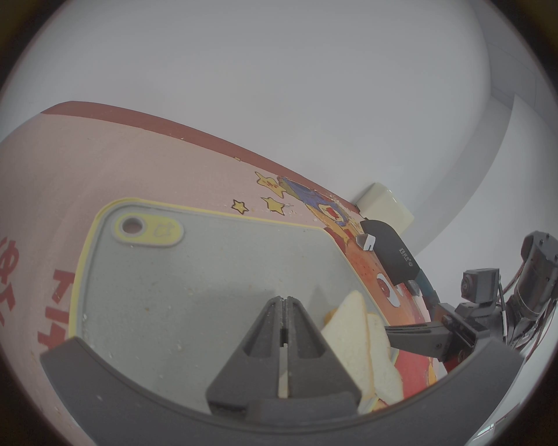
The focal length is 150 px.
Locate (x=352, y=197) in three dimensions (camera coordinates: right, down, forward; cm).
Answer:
(32.3, -11.7, 63.2)

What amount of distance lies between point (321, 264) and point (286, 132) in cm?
33.7

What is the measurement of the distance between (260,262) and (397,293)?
30.2 centimetres

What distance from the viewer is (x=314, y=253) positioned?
0.171 meters

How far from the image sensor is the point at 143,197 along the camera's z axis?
9.5 cm

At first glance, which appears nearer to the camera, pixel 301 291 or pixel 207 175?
pixel 301 291

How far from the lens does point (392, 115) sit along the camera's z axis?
39.0 centimetres

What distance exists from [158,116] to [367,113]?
559 mm

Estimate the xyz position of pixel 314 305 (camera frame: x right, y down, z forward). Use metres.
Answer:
(0.027, 0.065, 0.109)

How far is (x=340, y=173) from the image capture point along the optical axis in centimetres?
51.2

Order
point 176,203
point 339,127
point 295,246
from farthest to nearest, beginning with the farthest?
point 339,127 > point 295,246 > point 176,203

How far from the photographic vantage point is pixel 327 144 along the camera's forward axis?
41.3cm

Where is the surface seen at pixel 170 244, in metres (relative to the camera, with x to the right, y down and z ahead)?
(-0.070, 0.014, 0.084)

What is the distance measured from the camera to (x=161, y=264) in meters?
0.072

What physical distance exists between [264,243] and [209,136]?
0.928 ft

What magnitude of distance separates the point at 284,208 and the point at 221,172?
0.339 ft

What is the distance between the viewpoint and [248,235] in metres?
0.135

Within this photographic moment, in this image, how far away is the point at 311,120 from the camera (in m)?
0.345

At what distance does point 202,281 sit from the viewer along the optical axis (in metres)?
0.081

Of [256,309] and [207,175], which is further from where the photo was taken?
[207,175]

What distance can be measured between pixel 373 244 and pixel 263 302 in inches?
12.07

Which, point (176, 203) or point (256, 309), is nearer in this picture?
point (256, 309)

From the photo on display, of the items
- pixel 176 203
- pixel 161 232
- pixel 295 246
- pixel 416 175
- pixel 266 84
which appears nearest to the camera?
pixel 161 232
